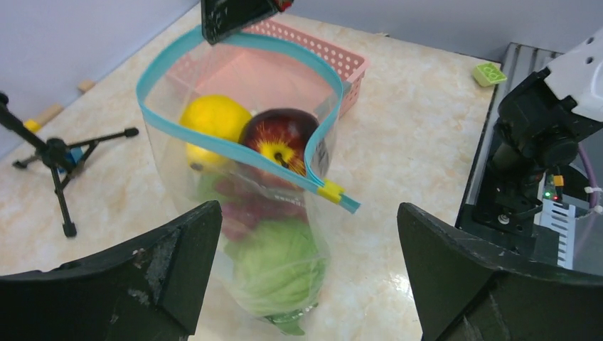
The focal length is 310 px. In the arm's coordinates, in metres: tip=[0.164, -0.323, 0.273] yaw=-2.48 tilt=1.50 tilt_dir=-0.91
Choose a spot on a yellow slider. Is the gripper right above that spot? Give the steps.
Yellow slider: pixel (330, 190)
Spot straight below the gripper: (324, 317)
Error right in the picture ≈ 0.012 m
Error up in the picture ≈ 0.021 m
Picture right, in the arm's axes = (cos(yaw), sin(yaw)) = (cos(-2.48), sin(-2.48)) = (-0.789, -0.614)
Picture up, in the arm's axes = (-sin(yaw), cos(yaw)) = (0.614, -0.789)
Move = error right * picture right + error up * picture up = 0.012 * (-0.789, -0.614) + 0.021 * (0.614, -0.789) = (0.003, -0.024) m
Target = tip + move = (0.164, -0.323) + (0.003, -0.024) = (0.167, -0.347) m
Distance to move = sqrt(0.003^2 + (-0.024)^2) = 0.024 m
Lined up (within 0.02 m)? 0.024 >= 0.02, so no
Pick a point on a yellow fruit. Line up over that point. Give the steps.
Yellow fruit: pixel (211, 121)
Spot straight below the gripper: (324, 317)
Error right in the picture ≈ -0.080 m
Error up in the picture ≈ 0.107 m
Picture right, in the arm's axes = (cos(yaw), sin(yaw)) = (cos(-2.48), sin(-2.48)) = (-0.789, -0.614)
Picture up, in the arm's axes = (-sin(yaw), cos(yaw)) = (0.614, -0.789)
Move = error right * picture right + error up * picture up = -0.080 * (-0.789, -0.614) + 0.107 * (0.614, -0.789) = (0.129, -0.035) m
Target = tip + move = (0.164, -0.323) + (0.129, -0.035) = (0.293, -0.358) m
Distance to move = sqrt(0.129^2 + (-0.035)^2) = 0.134 m
Lined up before the move (within 0.02 m)? 0.134 >= 0.02, so no
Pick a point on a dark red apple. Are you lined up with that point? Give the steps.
Dark red apple: pixel (279, 136)
Spot straight below the gripper: (324, 317)
Error right in the picture ≈ -0.020 m
Error up in the picture ≈ 0.073 m
Picture right, in the arm's axes = (cos(yaw), sin(yaw)) = (cos(-2.48), sin(-2.48)) = (-0.789, -0.614)
Picture up, in the arm's axes = (-sin(yaw), cos(yaw)) = (0.614, -0.789)
Move = error right * picture right + error up * picture up = -0.020 * (-0.789, -0.614) + 0.073 * (0.614, -0.789) = (0.061, -0.045) m
Target = tip + move = (0.164, -0.323) + (0.061, -0.045) = (0.225, -0.368) m
Distance to move = sqrt(0.061^2 + (-0.045)^2) = 0.076 m
Lined up (within 0.02 m)? 0.076 >= 0.02, so no
